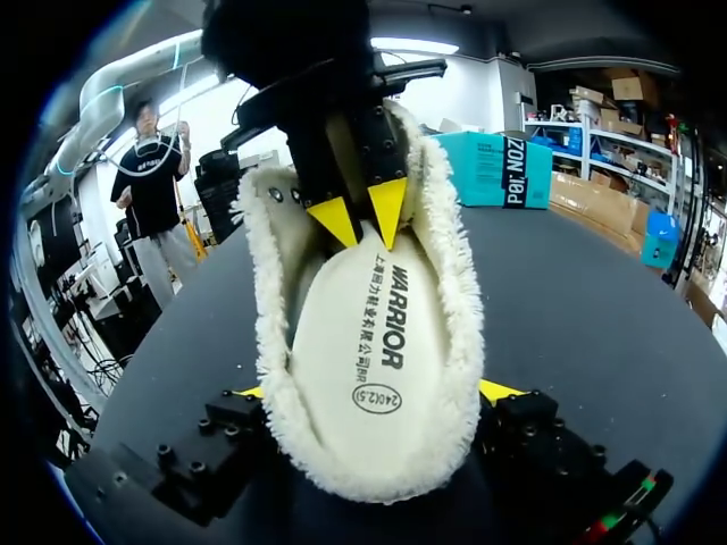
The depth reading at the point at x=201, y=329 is 162mm.
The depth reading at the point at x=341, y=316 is 93mm.
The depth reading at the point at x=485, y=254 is 239mm.
